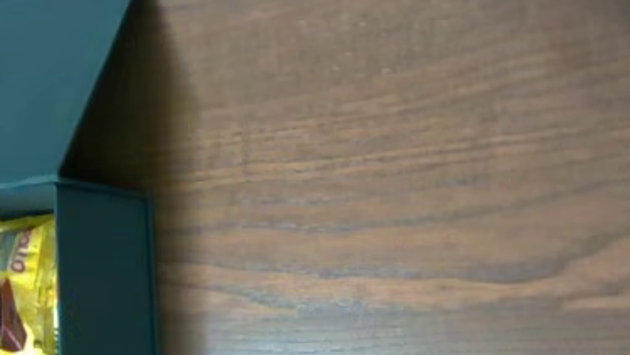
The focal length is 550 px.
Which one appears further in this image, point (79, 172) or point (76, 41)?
point (79, 172)

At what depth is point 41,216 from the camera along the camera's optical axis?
349mm

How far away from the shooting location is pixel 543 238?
0.902 feet

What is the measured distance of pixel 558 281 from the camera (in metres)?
0.270

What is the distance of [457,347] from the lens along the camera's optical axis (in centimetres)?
28.0

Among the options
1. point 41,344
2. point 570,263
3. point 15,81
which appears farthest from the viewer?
point 15,81

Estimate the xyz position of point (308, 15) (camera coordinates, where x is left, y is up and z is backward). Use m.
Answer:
(0.004, 0.096, -0.333)

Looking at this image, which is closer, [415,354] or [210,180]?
[415,354]

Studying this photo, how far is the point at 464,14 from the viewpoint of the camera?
30.4 cm

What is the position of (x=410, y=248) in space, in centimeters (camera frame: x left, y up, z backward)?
(-5.1, -3.8, -29.4)

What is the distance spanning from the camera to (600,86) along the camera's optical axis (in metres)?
0.278

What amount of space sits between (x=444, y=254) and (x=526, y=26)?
0.415 ft

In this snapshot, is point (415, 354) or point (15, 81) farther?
point (15, 81)

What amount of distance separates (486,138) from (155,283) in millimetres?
213

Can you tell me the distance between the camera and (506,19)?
297 mm

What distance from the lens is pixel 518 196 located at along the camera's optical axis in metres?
0.282

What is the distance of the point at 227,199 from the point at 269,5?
0.400 ft

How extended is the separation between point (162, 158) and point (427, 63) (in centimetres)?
17.4

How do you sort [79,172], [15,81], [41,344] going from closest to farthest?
[41,344], [15,81], [79,172]

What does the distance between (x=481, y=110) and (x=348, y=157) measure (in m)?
0.075

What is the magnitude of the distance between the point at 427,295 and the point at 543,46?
14.2cm

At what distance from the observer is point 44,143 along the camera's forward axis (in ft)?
0.943

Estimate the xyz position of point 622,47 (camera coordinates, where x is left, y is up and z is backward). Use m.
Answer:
(-0.151, 0.063, -0.278)
